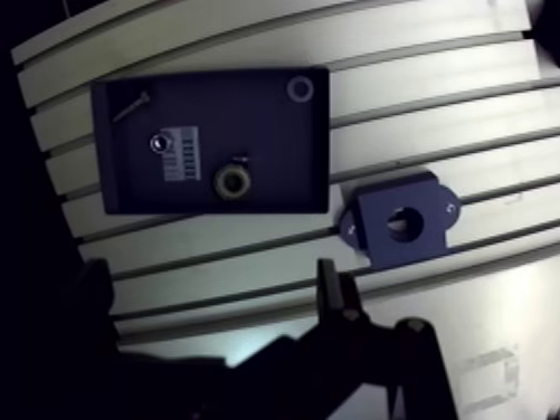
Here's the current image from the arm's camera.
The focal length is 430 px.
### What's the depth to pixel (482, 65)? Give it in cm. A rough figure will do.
35 centimetres.

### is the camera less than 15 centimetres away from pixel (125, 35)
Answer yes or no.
No.

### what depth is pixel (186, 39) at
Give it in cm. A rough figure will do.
36 centimetres.

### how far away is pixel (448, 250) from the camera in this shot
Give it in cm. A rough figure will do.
41 centimetres.

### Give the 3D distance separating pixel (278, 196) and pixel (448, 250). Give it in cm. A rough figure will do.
18 centimetres.

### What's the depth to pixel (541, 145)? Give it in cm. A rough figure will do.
37 centimetres.

